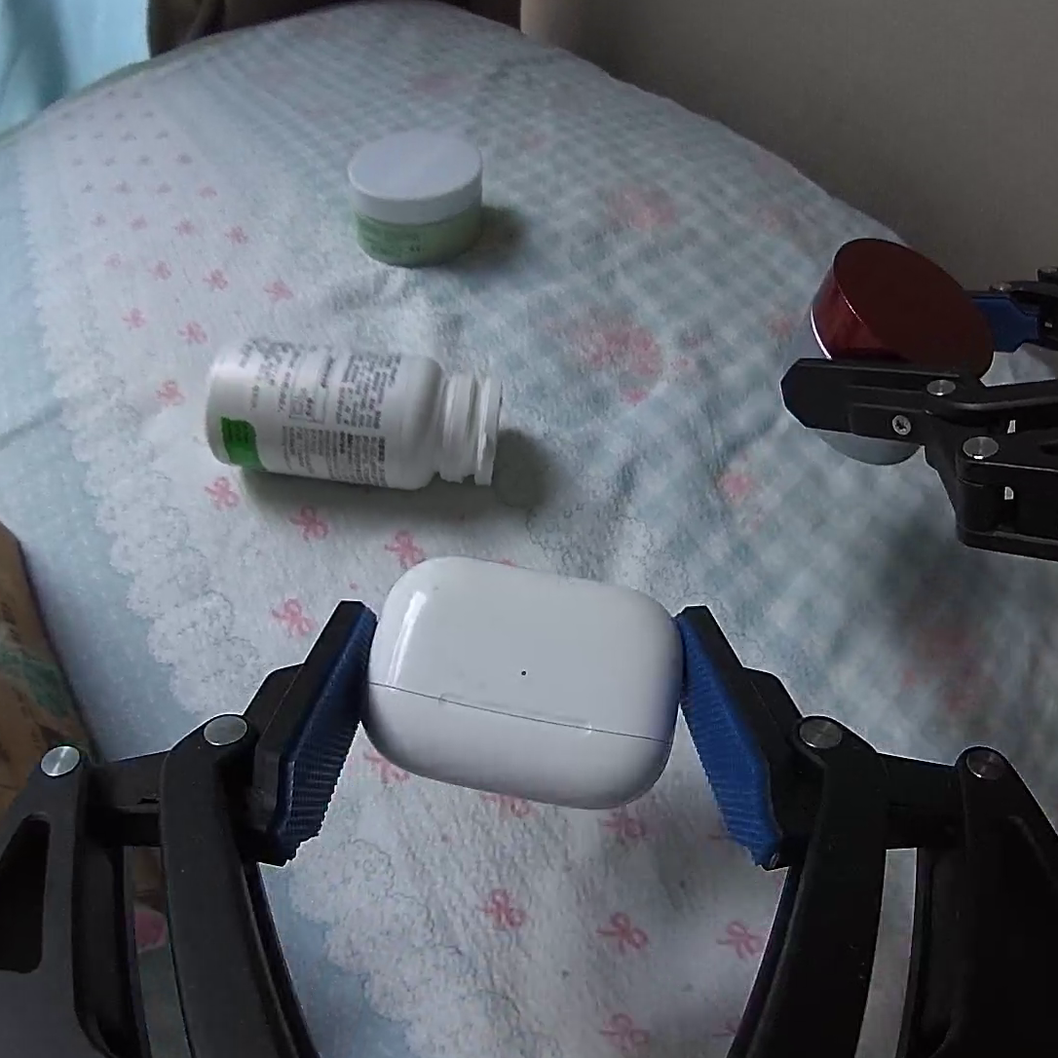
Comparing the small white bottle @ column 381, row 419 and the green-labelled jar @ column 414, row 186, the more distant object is the green-labelled jar.
